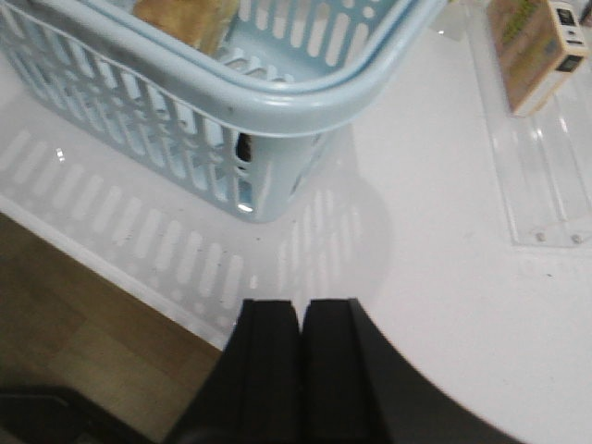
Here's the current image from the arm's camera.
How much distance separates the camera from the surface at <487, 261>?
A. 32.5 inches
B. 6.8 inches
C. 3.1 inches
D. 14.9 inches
D.
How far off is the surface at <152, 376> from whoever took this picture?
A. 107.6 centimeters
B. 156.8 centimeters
A.
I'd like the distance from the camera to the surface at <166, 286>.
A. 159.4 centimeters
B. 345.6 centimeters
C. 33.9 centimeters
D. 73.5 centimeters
C.
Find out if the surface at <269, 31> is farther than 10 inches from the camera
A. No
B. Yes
B.
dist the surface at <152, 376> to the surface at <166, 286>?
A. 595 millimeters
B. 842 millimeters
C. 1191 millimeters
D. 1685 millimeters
B.
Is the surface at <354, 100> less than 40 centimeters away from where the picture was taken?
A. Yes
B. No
A.
